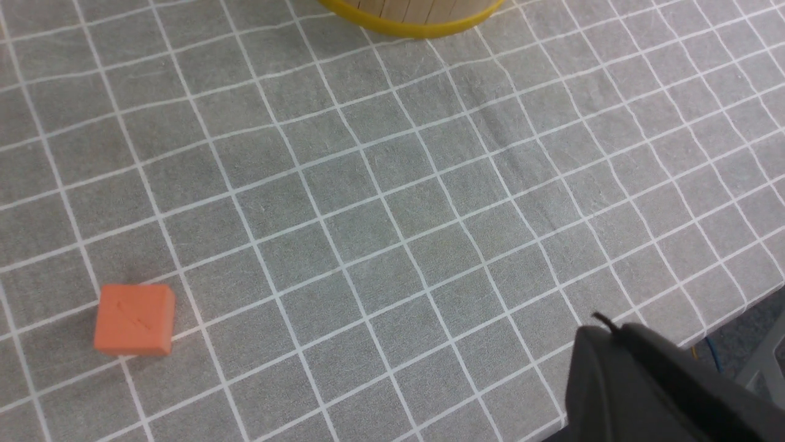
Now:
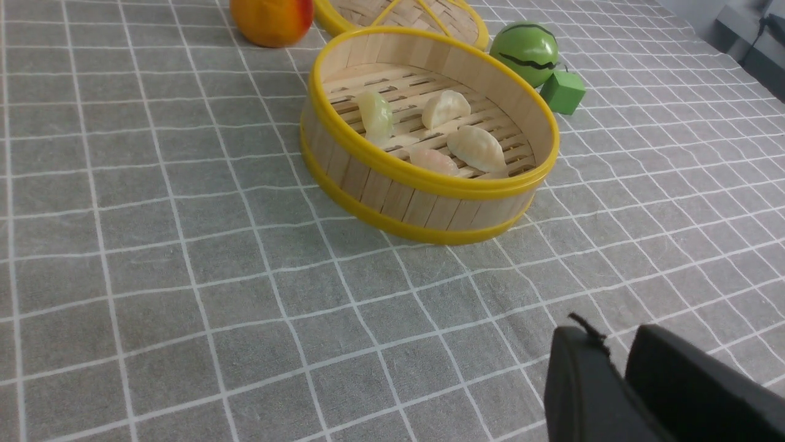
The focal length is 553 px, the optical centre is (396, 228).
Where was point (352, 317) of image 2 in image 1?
[337, 119]
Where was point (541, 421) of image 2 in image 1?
[502, 200]
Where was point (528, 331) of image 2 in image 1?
[499, 122]
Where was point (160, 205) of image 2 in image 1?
[143, 16]
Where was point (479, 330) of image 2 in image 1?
[454, 124]
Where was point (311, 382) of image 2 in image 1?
[303, 179]
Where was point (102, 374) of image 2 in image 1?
[127, 181]
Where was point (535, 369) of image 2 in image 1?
[502, 157]
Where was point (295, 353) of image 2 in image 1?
[287, 155]
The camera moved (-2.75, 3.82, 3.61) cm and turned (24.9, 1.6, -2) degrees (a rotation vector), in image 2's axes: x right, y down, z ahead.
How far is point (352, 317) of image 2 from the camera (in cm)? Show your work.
Match in image 1: (337, 119)
Lens distortion: small
With the camera's turn undone = (337, 119) rotated by (-24.9, -1.6, 2) degrees = (320, 361)
Disparity in y = 361 - 317 = 44 px
Pixels from centre = 361 - 228 = 133 px
Depth = (focal length × move down - pixels from centre × move ahead) / disparity = (553 × 3.82 - 133 × 3.61) / 44 = (2112.46 - 480.13) / 44 = 1632.33 / 44 = 37.1 cm
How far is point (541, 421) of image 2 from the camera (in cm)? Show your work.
Match in image 1: (502, 200)
Lens distortion: small
With the camera's turn undone = (502, 200) rotated by (-24.9, -1.6, 2) degrees = (490, 455)
Disparity in x = 490 - 541 = -51 px
Pixels from centre = 490 - 396 = 94 px
Depth = (focal length × move right - pixels from centre × move ahead) / disparity = (553 × (-2.75) - 94 × 3.61) / (-51) = (-1520.75 - 339.34) / (-51) = -1860.09 / (-51) = 36.5 cm
